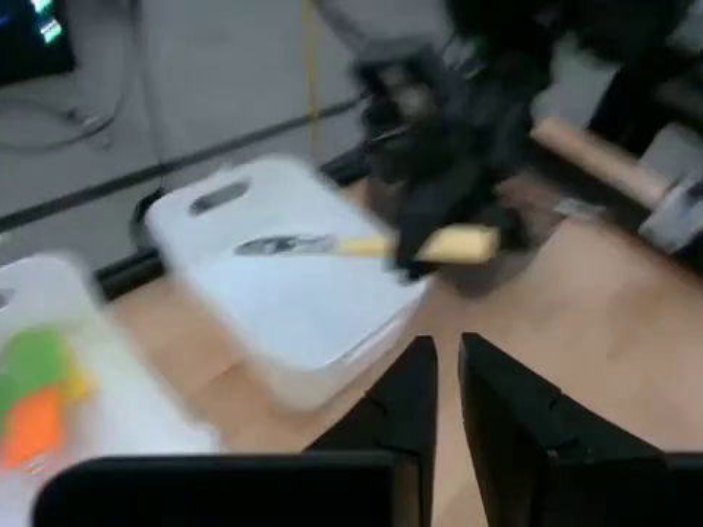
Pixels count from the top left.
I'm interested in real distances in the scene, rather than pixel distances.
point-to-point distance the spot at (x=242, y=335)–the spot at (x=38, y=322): 14.0 cm.
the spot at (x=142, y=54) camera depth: 241.8 cm.
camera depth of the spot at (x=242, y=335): 33.7 cm.
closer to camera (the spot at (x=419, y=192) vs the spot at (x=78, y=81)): The spot at (x=419, y=192).
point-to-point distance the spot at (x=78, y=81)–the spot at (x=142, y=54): 36.4 cm.
